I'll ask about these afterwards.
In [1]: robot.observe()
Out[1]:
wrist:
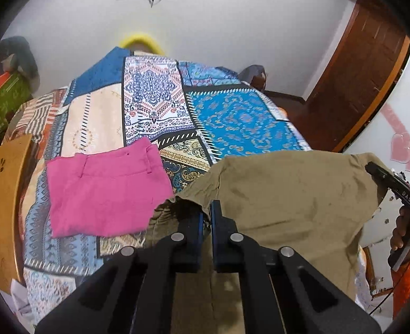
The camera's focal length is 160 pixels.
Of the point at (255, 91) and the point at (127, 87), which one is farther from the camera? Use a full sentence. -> Of the point at (127, 87) and the point at (255, 91), the more distant from the viewpoint is the point at (255, 91).
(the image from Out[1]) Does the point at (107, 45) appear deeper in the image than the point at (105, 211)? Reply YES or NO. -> YES
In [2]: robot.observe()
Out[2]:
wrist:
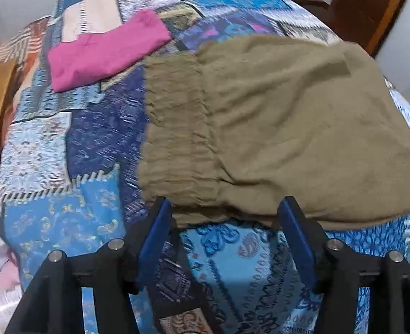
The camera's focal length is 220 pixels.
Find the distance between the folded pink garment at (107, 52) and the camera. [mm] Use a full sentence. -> From the viewpoint of this photo, the folded pink garment at (107, 52) is 366 mm away.
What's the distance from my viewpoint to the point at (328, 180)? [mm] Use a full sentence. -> Measured from the camera, the point at (328, 180) is 147 mm away.
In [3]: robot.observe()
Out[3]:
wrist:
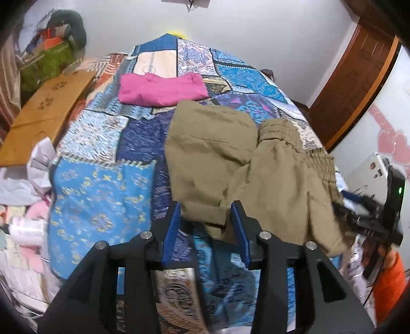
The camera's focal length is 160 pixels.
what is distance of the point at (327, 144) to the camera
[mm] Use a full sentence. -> From where the picture was taken, the point at (327, 144) is about 1202 mm away.
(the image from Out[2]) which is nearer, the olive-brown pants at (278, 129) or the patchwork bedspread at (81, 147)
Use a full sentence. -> Of the olive-brown pants at (278, 129) and the patchwork bedspread at (81, 147), the shallower in depth is the olive-brown pants.
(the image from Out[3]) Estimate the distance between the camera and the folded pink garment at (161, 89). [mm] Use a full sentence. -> The distance between the camera and the folded pink garment at (161, 89) comes out to 412 mm.
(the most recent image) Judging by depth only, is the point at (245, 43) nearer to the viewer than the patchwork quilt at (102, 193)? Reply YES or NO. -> NO
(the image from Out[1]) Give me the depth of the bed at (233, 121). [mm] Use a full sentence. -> The bed at (233, 121) lies at roughly 377 mm from the camera.
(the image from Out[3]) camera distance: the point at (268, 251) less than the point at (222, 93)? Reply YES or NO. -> YES
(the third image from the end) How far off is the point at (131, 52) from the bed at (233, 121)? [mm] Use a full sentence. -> The point at (131, 52) lies at a distance from the bed at (233, 121) of about 428 mm.
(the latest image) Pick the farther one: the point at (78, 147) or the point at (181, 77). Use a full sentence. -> Between the point at (78, 147) and the point at (181, 77), the object deeper in the scene is the point at (181, 77).
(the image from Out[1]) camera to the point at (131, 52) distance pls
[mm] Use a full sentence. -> The picture puts the point at (131, 52) at a depth of 411 mm.
